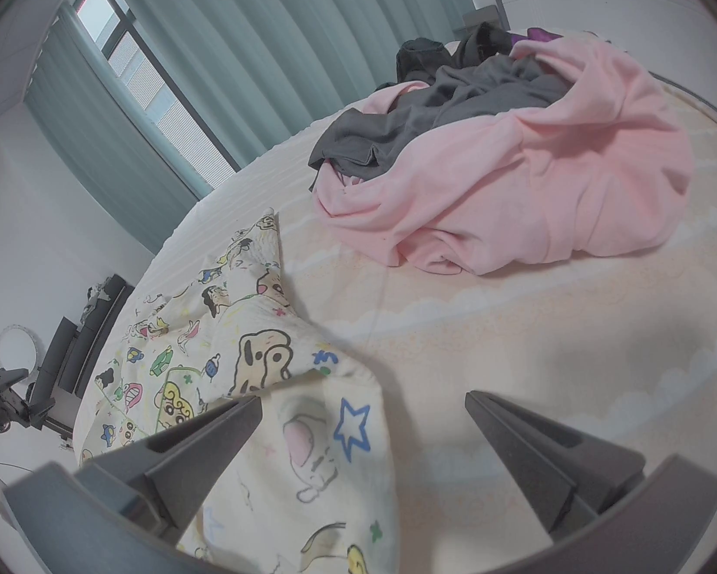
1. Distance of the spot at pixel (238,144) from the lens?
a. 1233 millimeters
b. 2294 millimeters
a
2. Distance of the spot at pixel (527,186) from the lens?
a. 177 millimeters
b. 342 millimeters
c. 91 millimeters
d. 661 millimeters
c
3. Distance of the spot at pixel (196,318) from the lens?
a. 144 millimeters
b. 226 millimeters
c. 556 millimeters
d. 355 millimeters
b
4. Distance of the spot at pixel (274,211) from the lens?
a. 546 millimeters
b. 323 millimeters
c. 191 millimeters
b
